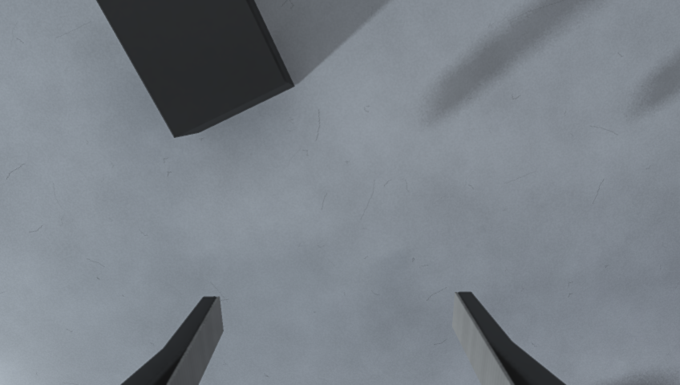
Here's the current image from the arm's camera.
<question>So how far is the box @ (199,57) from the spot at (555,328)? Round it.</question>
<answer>Roughly 20 cm in a straight line.</answer>
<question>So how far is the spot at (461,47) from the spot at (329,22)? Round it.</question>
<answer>Roughly 5 cm in a straight line.</answer>
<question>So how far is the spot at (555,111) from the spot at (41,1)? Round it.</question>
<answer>Roughly 21 cm in a straight line.</answer>
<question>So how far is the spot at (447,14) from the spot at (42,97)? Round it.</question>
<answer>Roughly 17 cm in a straight line.</answer>
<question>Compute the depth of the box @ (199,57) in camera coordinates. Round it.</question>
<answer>It's about 12 cm away.</answer>
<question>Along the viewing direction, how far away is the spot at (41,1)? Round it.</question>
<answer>14 cm or so.</answer>
